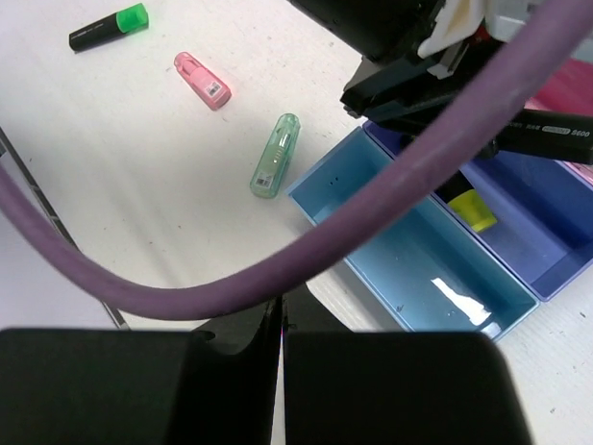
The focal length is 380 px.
| est. distance the green-black marker at (109, 26) to the spot at pixel (499, 238) | 48 centimetres |
| the green-black marker at (109, 26) depth estimate | 45 centimetres |
| the spot at pixel (37, 311)/the light blue tray at (395, 258) closer to camera | the light blue tray at (395, 258) |
| the spot at pixel (55, 67) ↔ the light blue tray at (395, 258) distance | 48 centimetres |
| more remote of the spot at pixel (499, 238) and the spot at pixel (8, 299) | the spot at pixel (8, 299) |
| 3D distance between the spot at pixel (37, 311) and the spot at pixel (338, 29) | 41 centimetres |
| depth order the spot at pixel (338, 29) vs the spot at pixel (180, 6) - farther | the spot at pixel (180, 6) |
| nearest to cam (the spot at pixel (55, 67)|the spot at pixel (179, 218)) | the spot at pixel (179, 218) |
